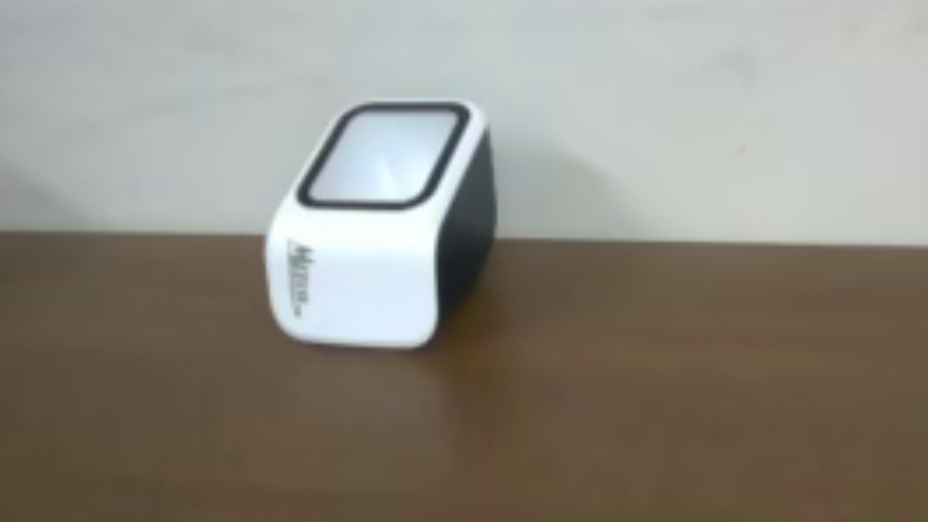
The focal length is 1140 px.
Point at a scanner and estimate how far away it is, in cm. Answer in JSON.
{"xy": [379, 222], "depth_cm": 53.8}
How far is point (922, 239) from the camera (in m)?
0.61
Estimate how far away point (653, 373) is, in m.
0.51
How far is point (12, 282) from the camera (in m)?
0.69
